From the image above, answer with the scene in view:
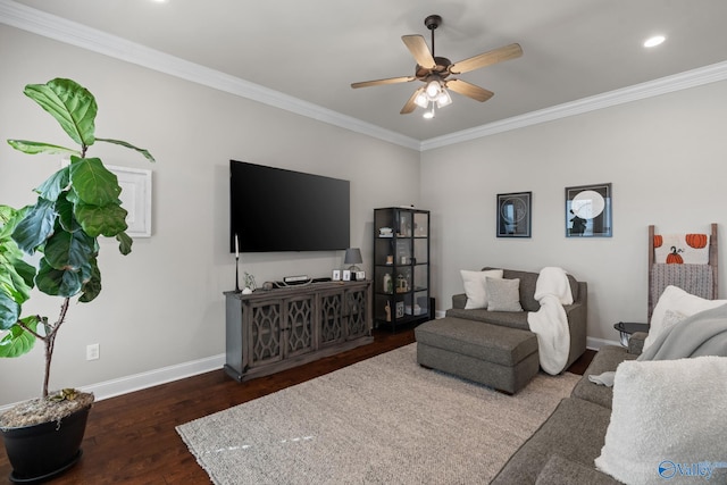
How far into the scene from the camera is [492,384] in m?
2.69

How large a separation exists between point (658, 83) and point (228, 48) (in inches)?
159

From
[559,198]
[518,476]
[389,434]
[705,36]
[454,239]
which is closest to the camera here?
[518,476]

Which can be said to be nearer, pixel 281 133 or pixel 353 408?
pixel 353 408

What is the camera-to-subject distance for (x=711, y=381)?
3.00ft

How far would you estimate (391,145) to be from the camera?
4934 mm

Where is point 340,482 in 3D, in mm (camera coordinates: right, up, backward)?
(-119, -1224, -1720)

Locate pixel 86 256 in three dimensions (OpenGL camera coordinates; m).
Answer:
(-1.41, -0.07, -1.72)

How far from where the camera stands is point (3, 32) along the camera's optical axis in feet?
7.41

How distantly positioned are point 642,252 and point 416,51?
10.4 ft

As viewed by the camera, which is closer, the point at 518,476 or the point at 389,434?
the point at 518,476

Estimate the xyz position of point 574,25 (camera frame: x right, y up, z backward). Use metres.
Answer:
(1.52, 1.57, -2.44)

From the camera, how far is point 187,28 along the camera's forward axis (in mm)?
2498

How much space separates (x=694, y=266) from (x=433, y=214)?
299 cm

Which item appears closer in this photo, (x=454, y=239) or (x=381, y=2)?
(x=381, y=2)

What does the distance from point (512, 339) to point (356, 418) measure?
4.58 ft

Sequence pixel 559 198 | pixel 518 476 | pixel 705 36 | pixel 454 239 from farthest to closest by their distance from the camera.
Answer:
1. pixel 454 239
2. pixel 559 198
3. pixel 705 36
4. pixel 518 476

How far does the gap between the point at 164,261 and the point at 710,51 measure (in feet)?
16.1

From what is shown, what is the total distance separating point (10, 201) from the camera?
229 cm

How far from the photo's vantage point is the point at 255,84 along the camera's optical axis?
11.1 ft

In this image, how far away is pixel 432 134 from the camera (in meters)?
4.98

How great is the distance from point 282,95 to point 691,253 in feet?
14.2

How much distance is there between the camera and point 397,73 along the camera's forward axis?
3137 millimetres
